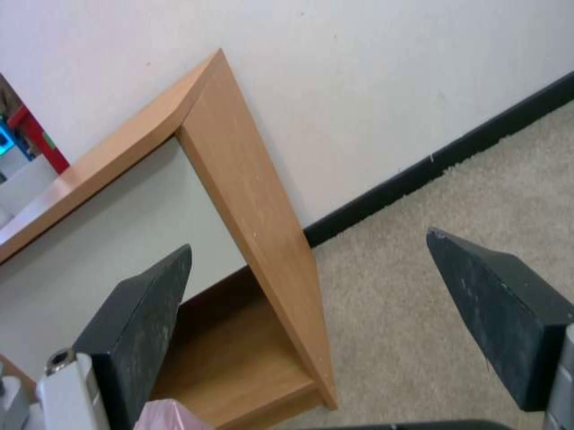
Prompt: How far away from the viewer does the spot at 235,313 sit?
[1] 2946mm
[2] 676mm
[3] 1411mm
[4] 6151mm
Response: 2

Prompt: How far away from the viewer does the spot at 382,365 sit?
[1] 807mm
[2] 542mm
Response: 2

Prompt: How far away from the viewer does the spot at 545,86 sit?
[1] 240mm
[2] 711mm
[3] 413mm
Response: 2

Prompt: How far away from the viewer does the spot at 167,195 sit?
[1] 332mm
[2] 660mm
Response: 1

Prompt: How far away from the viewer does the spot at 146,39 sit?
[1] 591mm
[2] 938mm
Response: 1

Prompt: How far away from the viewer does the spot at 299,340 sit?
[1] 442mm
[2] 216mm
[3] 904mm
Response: 1

